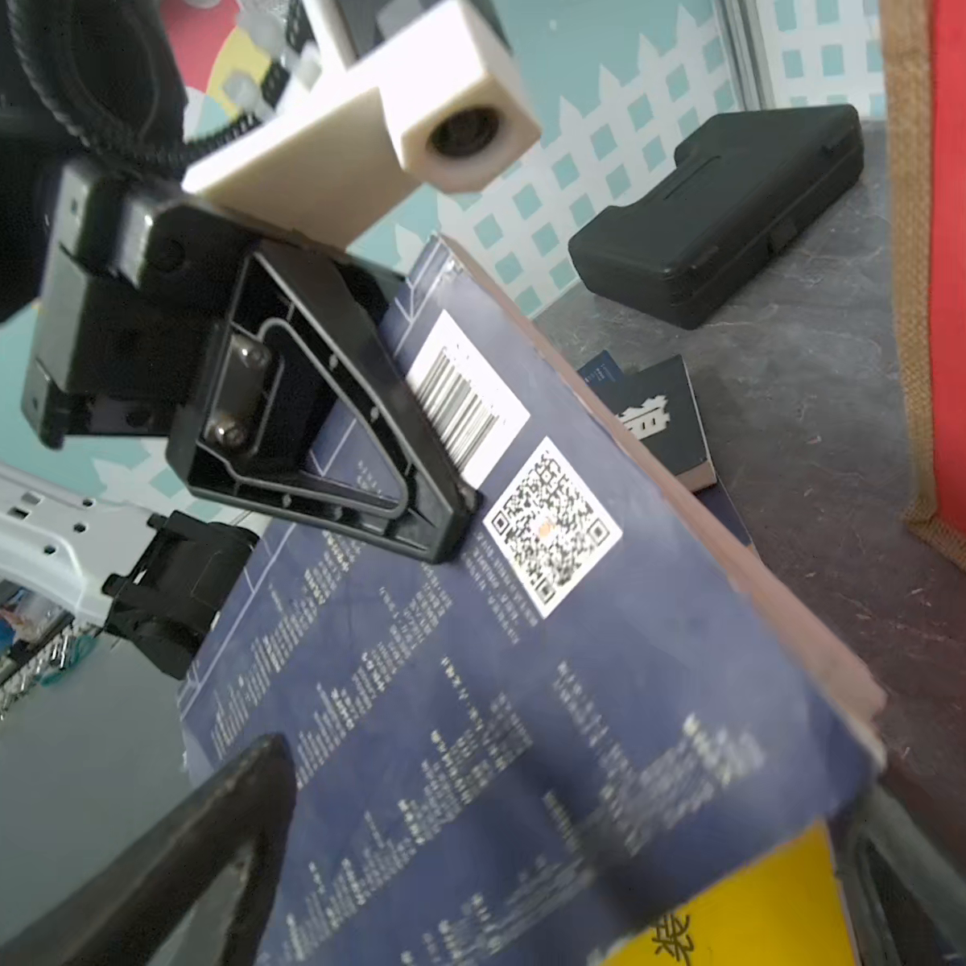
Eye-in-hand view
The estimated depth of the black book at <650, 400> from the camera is 40.7 cm.
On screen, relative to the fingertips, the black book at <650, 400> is higher.
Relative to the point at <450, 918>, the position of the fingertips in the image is higher.
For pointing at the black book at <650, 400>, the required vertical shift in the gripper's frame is down.
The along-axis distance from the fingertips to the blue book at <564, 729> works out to 0.7 cm.
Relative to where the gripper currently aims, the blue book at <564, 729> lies 0.0 cm right and 0.3 cm up.
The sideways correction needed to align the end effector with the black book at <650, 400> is 6.4 cm right.
